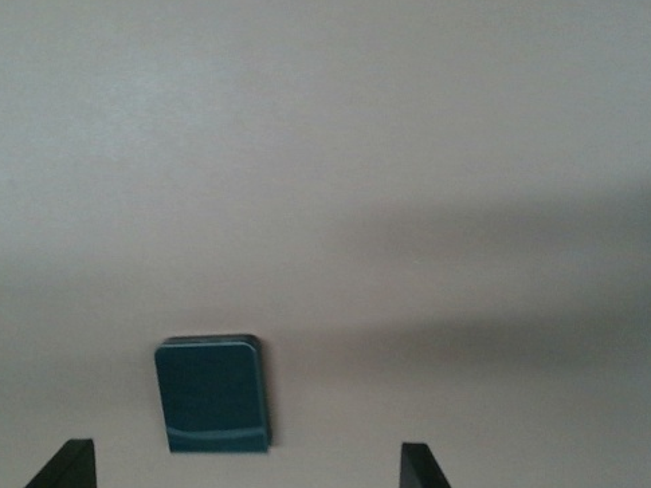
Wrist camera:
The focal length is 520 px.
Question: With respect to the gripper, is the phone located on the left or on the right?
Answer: left

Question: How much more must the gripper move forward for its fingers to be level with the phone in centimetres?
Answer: 19 cm

